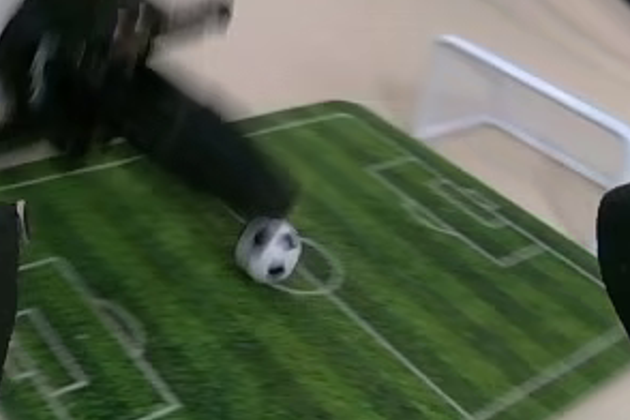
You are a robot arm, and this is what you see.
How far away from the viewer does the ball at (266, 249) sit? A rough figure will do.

28 centimetres.

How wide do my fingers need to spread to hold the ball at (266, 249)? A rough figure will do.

2 centimetres.

